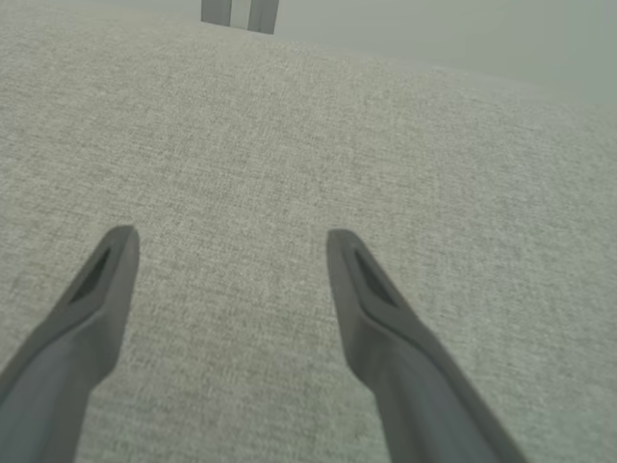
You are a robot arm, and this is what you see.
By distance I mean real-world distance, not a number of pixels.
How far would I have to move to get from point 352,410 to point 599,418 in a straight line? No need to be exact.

roughly 6 centimeters

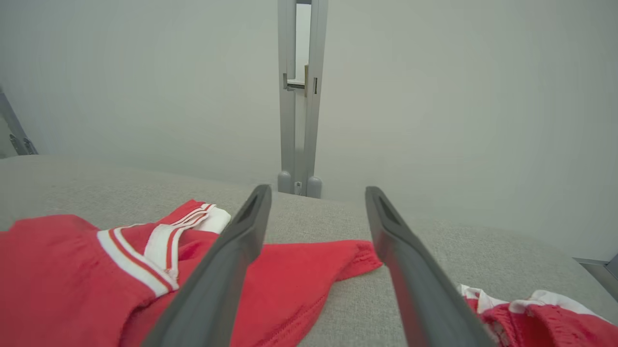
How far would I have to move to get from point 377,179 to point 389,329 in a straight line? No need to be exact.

roughly 46 centimeters

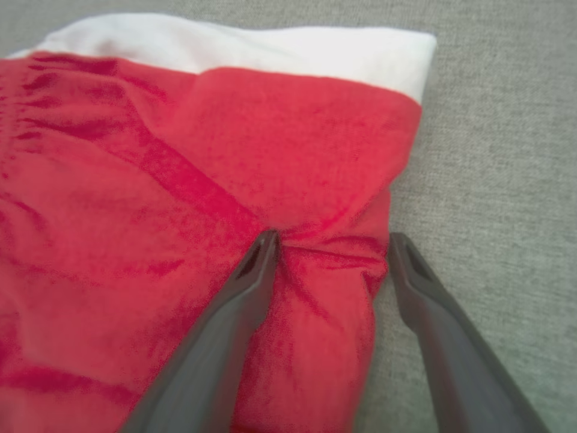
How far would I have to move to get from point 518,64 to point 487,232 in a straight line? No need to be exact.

roughly 7 centimeters

